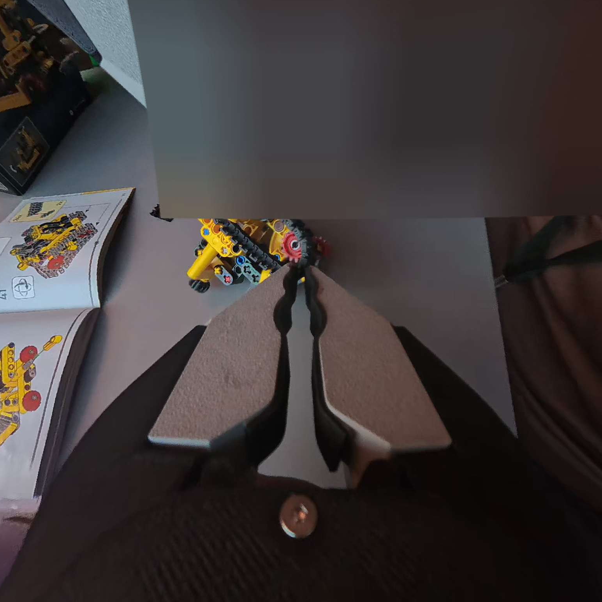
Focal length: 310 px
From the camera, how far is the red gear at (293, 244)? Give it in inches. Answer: Close to 6 inches.
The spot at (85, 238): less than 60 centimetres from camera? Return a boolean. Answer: true
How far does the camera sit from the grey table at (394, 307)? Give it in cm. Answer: I'd say 20 centimetres.
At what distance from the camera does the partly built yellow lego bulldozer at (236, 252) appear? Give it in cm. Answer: That's 17 centimetres.
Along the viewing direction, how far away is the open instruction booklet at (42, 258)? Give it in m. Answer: Close to 0.23 metres.
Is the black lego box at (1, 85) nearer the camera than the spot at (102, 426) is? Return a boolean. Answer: false
